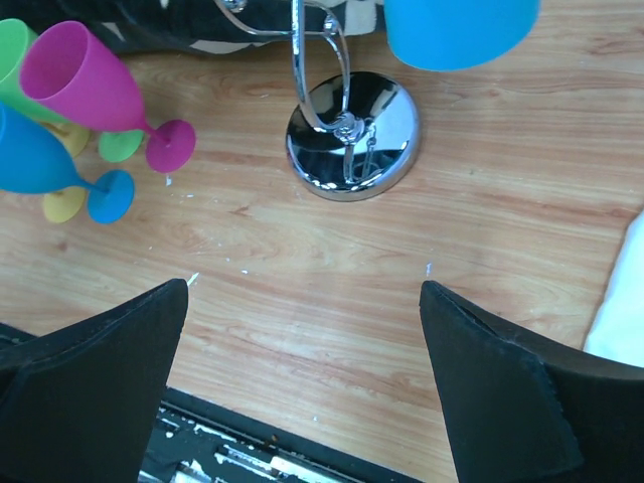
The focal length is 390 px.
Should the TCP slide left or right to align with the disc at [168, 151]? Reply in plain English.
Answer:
With the gripper as reference, the disc at [168, 151] sits to the left.
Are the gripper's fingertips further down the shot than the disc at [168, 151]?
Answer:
Yes.
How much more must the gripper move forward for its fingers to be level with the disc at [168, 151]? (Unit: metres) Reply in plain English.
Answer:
The fingertips would draw level with the disc at [168, 151] after a forward move of 0.33 m.
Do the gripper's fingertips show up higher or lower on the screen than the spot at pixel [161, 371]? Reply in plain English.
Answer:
The gripper's fingertips are higher in the photo.
